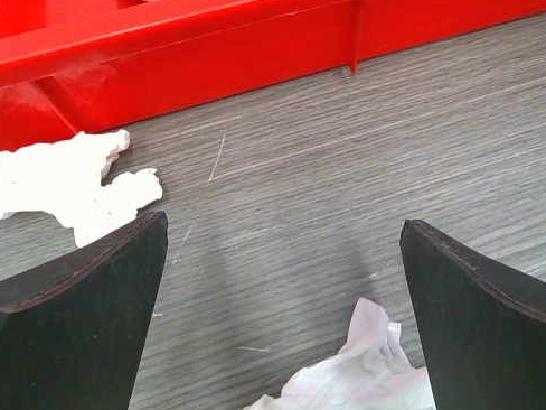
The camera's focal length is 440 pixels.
Euclidean distance to the red tray seen at (266, 18) from fingertips = 8.4 cm
fingertips → the scrap seen at (344, 400) = 6.6 cm
